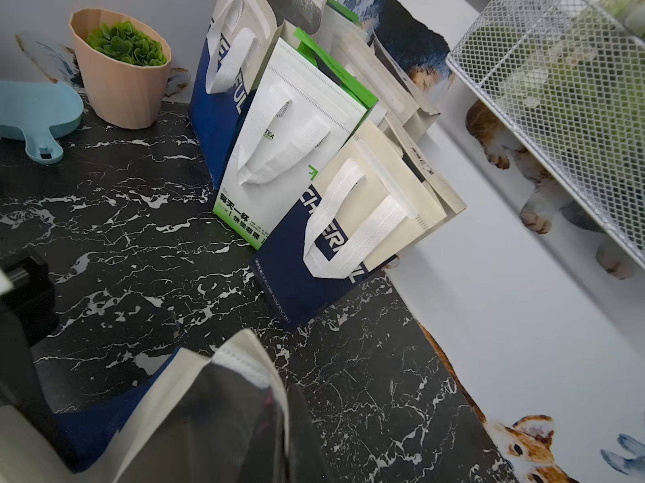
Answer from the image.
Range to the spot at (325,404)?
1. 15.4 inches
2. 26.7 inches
1. 15.4 inches
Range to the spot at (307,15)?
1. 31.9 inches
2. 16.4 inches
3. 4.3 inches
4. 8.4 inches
2. 16.4 inches
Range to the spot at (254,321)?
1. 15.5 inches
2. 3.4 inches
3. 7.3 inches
1. 15.5 inches
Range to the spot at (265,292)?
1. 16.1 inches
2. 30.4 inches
1. 16.1 inches
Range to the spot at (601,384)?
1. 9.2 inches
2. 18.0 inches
2. 18.0 inches
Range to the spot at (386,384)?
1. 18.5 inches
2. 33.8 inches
1. 18.5 inches
